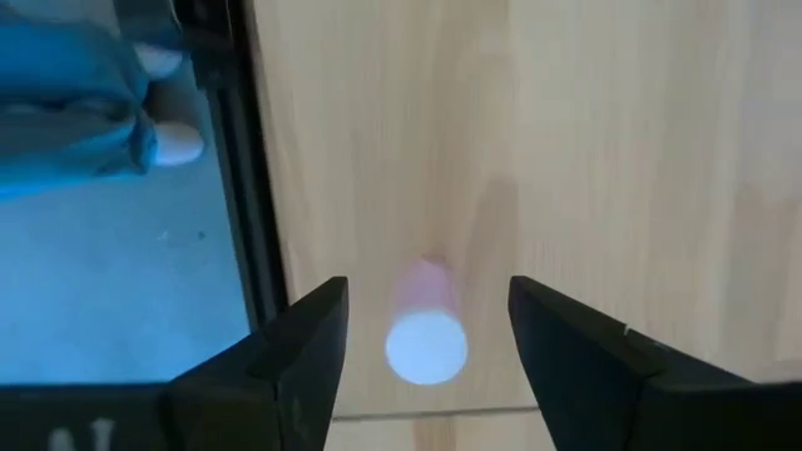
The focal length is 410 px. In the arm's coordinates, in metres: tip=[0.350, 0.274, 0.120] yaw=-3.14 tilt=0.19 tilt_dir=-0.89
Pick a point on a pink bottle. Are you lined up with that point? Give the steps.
Pink bottle: pixel (426, 328)
Going straight down, the gripper lands at: (442, 228)
Error right in the image ≈ -0.003 m
Error up in the image ≈ -0.019 m
Image right, in the arm's axes = (cos(yaw), sin(yaw)) = (cos(-3.14), sin(-3.14)) = (-1.000, -0.002)
Image up, in the arm's axes = (-sin(yaw), cos(yaw)) = (0.002, -1.000)
Move = error right × image right + error up × image up = -0.003 × (-1.000, -0.002) + (-0.019) × (0.002, -1.000) = (0.003, 0.019) m
New position = tip + move = (0.350, 0.274) + (0.003, 0.019) = (0.353, 0.293) m
Distance to move = √(0.003² + 0.019²) = 0.019 m
Lined up (within 0.02 m)? 0.019 < 0.02, so yes
